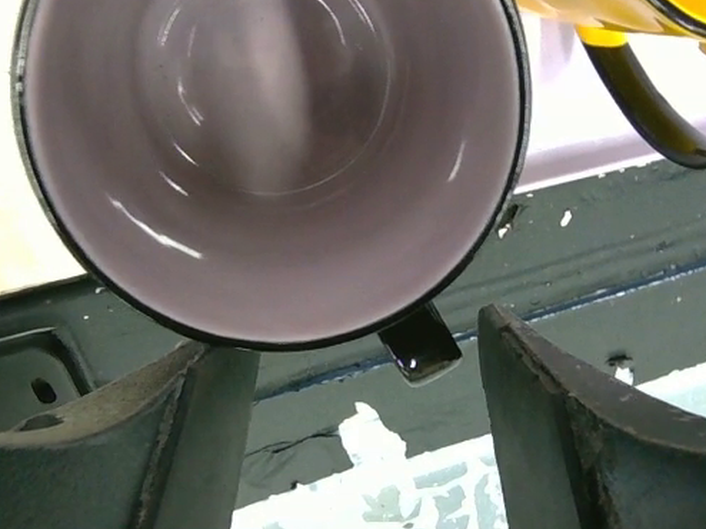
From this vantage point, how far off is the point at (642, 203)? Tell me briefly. About 8.6 inches from the camera.
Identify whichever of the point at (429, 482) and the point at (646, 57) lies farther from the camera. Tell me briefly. The point at (429, 482) is deeper.
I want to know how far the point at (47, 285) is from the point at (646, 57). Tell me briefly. Best guess: 8.8 inches.
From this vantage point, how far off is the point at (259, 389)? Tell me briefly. Around 8.6 inches.
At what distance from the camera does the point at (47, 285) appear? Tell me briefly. The point at (47, 285) sits about 7.4 inches away.
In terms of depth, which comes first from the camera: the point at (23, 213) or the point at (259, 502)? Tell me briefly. The point at (23, 213).
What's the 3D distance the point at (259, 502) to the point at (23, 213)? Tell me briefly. Best guess: 5.9 inches.
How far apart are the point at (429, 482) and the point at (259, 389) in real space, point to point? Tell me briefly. Estimated: 3.7 inches.
